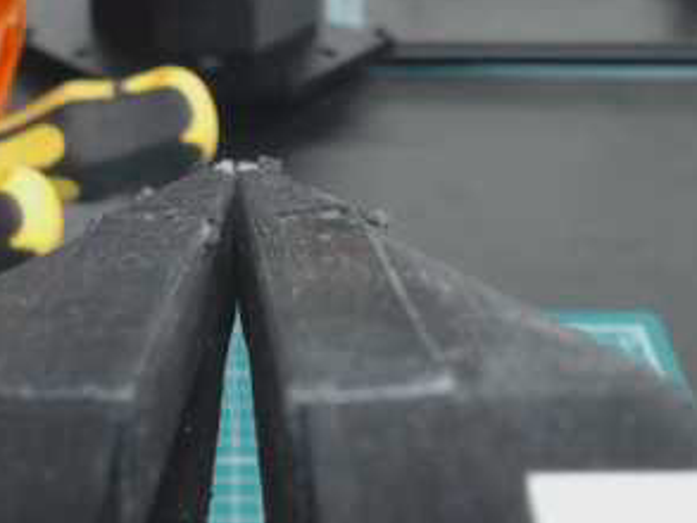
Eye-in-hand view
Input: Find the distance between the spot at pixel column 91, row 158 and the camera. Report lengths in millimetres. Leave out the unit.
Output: 395
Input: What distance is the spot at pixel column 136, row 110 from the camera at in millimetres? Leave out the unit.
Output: 399
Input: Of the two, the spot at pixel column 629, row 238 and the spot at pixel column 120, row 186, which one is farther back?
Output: spot at pixel column 120, row 186
